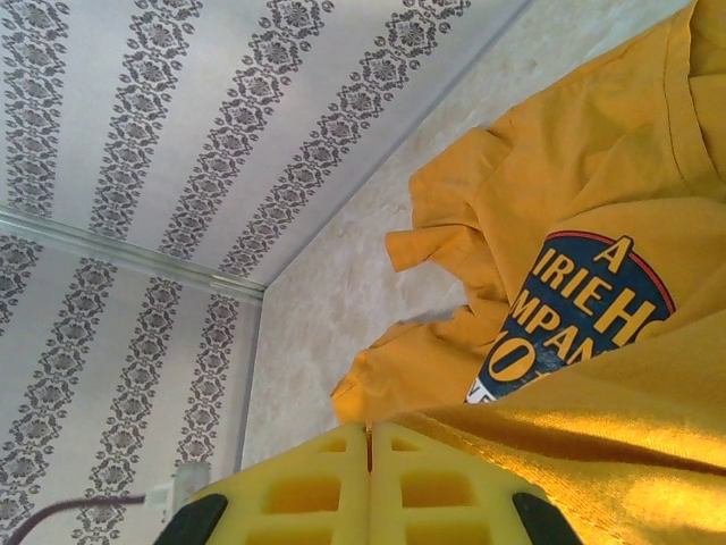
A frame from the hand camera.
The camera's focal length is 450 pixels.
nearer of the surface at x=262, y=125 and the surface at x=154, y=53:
the surface at x=154, y=53
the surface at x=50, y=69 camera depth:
60.4 centimetres
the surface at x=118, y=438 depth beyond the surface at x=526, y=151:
41.4 centimetres
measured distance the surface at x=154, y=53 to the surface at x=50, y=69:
15.4 centimetres
